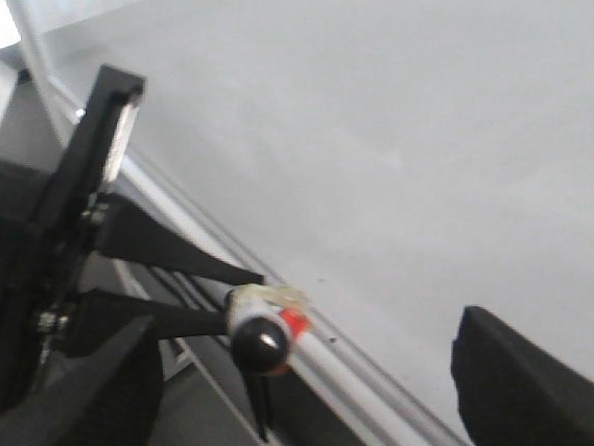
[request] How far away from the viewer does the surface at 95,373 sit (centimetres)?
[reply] Around 8.7 cm.
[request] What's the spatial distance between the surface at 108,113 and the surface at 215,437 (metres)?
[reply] Around 1.189 m.
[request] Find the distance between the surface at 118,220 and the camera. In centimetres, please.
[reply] Around 20.3 cm.
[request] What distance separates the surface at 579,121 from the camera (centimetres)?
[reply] Around 15.5 cm.
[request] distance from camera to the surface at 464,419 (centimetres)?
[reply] Around 11.1 cm.
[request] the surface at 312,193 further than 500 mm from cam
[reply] No.
